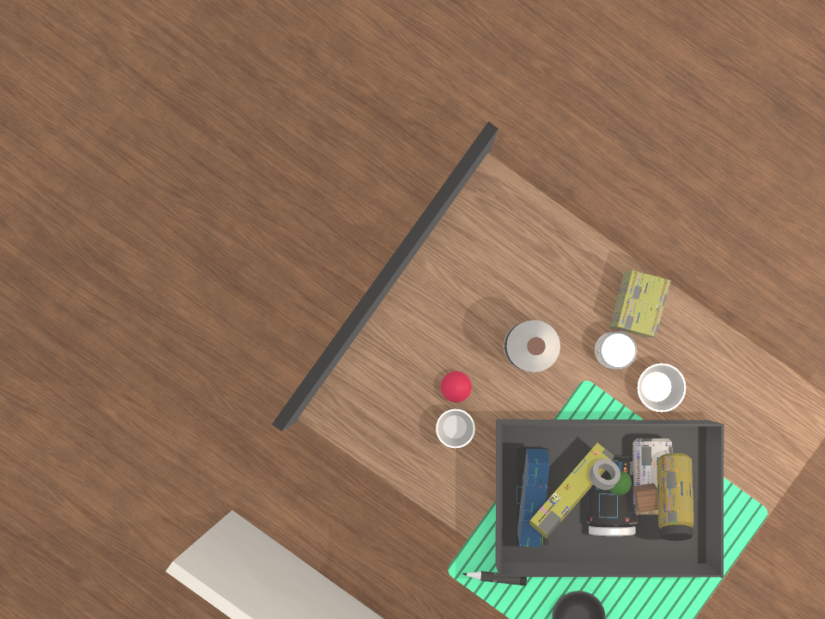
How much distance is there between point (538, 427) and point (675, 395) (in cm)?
25.0

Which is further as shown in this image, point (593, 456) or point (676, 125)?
point (676, 125)

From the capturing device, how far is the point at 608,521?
418.2 cm

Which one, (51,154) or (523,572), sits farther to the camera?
(51,154)

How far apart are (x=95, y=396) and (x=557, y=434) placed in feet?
4.035

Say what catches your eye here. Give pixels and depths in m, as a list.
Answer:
- ball (455, 386): 4.222 m
- cube (645, 497): 4.104 m

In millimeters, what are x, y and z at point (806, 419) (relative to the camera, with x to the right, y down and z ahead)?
(705, 198, 4275)

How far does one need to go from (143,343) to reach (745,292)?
4.213 ft

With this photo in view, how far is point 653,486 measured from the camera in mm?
4120

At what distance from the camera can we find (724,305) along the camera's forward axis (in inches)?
199.69

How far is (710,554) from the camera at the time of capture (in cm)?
420.5

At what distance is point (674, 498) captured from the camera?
4.058 meters

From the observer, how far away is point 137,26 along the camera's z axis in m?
5.086

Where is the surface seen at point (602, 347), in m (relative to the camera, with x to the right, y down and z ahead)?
(0.331, 0.067, 4.156)

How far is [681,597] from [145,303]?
4.676 feet

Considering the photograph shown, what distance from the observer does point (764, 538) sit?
16.615 ft

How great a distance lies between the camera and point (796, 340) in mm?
5070
